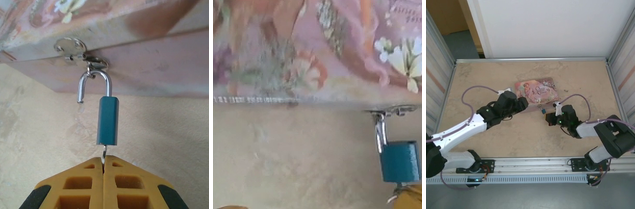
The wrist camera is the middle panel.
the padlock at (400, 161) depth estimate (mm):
256
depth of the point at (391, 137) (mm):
321
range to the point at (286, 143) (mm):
274
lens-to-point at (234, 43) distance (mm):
169
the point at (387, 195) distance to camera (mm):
315
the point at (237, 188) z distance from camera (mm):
256
